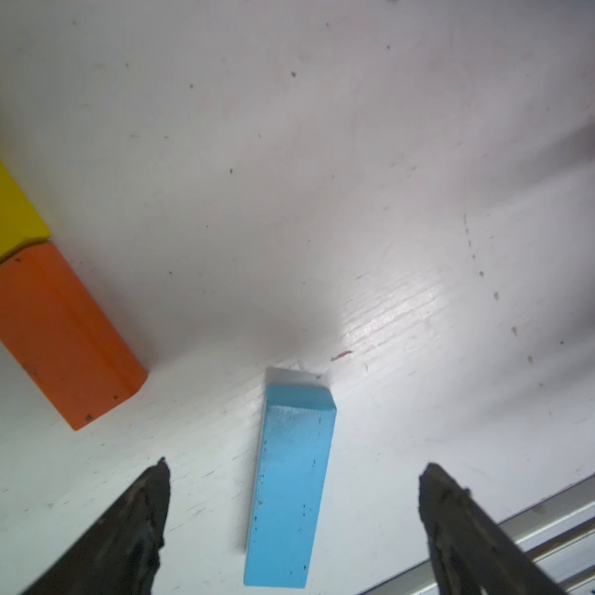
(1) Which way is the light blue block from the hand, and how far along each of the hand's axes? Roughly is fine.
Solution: left by 0 cm, then down by 4 cm, then forward by 3 cm
